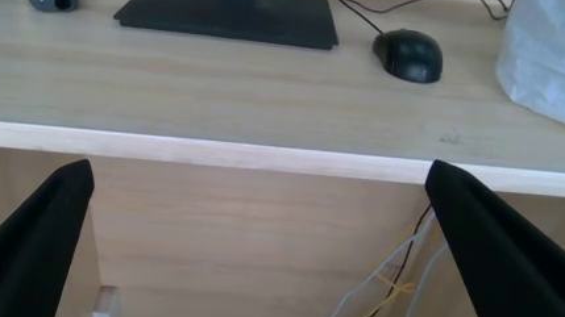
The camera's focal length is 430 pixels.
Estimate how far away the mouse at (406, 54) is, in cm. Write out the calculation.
True span ≈ 6.1 cm
Endpoints: (373, 50), (441, 60)
Apparent span = √((441 - 373)² + (60 - 50)²) = 69 px
Depth = focal length × true span / apparent span = 430 × 6.1 / 69 = 38.0 cm
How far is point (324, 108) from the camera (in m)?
0.32
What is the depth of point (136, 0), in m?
0.46
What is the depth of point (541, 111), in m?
0.33
